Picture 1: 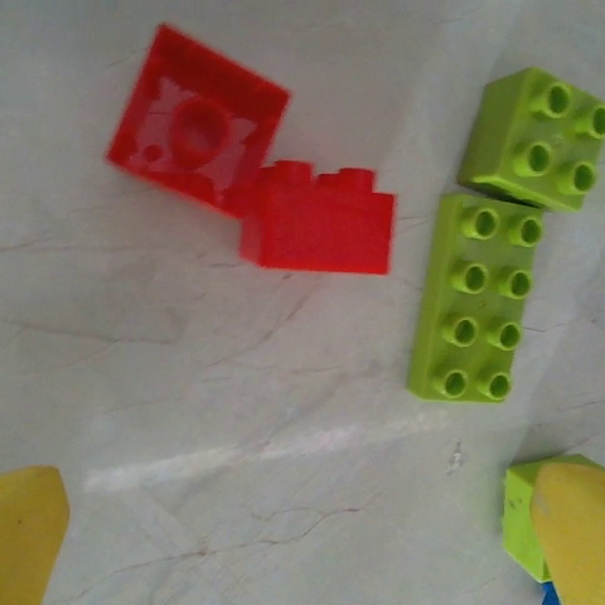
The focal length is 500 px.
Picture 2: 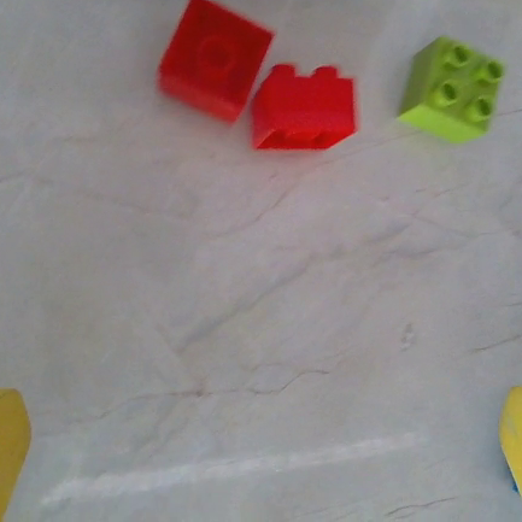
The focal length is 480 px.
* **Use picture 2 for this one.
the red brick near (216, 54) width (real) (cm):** 3.1
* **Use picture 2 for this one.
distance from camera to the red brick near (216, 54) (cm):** 16.4
